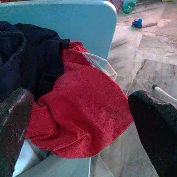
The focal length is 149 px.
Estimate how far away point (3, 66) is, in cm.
18.7
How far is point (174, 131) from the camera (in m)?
0.061
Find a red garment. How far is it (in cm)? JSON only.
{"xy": [82, 110], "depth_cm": 16.7}
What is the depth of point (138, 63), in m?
1.066
